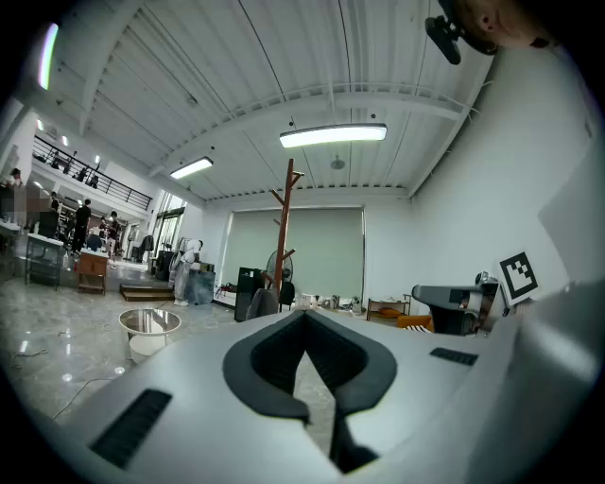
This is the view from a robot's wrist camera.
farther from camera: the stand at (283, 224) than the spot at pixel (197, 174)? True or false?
False.
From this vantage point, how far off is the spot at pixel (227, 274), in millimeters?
Estimated at 3357 millimeters.
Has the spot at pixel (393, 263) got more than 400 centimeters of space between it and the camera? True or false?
False.
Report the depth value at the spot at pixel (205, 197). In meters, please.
It's 3.607 meters away.
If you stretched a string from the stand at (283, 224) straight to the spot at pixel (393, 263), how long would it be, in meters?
Estimated: 2.572 meters.
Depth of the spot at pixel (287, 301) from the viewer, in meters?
It's about 2.728 meters away.
